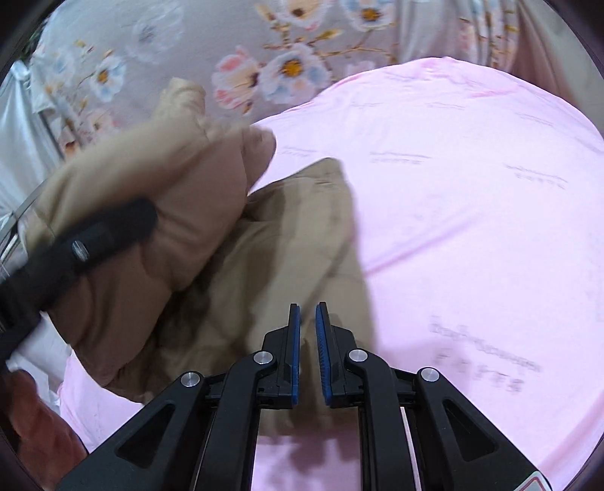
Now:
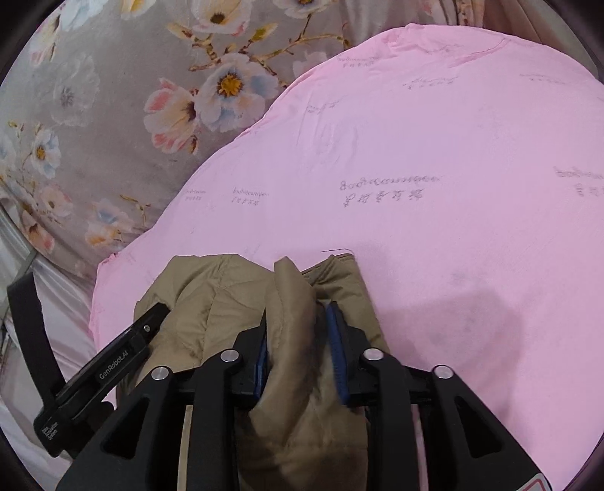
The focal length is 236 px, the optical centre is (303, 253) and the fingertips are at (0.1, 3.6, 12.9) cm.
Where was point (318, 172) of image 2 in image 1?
[356, 144]
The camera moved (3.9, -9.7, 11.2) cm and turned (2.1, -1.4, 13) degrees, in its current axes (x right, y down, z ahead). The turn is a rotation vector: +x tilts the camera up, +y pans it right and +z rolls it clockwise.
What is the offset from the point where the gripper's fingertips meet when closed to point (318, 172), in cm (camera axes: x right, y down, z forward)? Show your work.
Match in image 1: (356, 144)
Lens distortion: too large to triangulate
Depth ≈ 26.1 cm
Right of the camera ≈ 1.7 cm
Down from the camera ≈ -9.4 cm
Offset = (right, down, depth) - fingertips = (1.7, -9.4, 26.1) - (0.1, 3.6, 12.9) = (1.6, -13.0, 13.2) cm
Between the fingers? no
